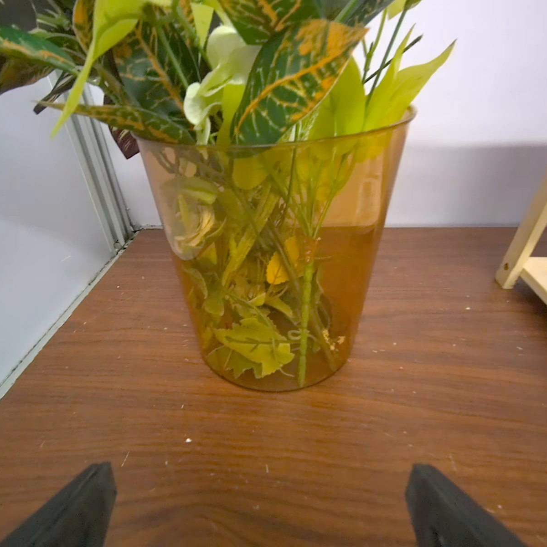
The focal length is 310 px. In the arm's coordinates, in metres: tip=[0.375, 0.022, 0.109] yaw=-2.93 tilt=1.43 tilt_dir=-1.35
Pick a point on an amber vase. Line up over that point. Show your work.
Amber vase: at (273, 215)
Where the gripper would land: below the image
Error right in the image ≈ 0.012 m
Error up in the image ≈ 0.102 m
Image right, in the arm's axes = (cos(yaw), sin(yaw)) = (cos(-2.93), sin(-2.93)) = (-0.978, -0.210)
Image up, in the arm's axes = (-sin(yaw), cos(yaw)) = (0.210, -0.978)
Move = error right · image right + error up · image up = 0.012 · (-0.978, -0.210) + 0.102 · (0.210, -0.978) = (0.010, -0.102) m
Target = tip + move = (0.375, 0.022) + (0.010, -0.102) = (0.385, -0.080) m
Length of the move = √(0.010² + (-0.102)²) = 0.102 m
Already lined up (within 0.02 m)? 0.102 ≥ 0.02, so no
